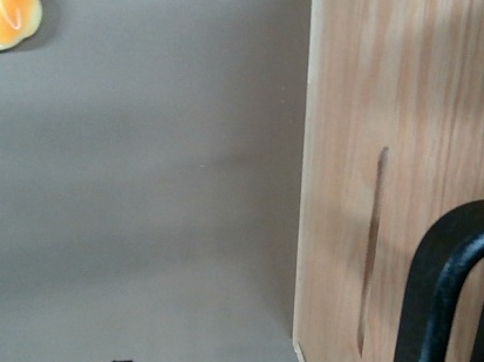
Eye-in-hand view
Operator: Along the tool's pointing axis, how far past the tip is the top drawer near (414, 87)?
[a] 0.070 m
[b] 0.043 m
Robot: b
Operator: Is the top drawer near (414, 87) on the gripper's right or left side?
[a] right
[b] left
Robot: a
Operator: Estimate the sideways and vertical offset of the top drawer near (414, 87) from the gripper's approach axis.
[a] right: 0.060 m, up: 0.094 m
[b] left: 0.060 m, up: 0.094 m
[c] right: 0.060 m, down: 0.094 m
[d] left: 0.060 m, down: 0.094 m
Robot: a
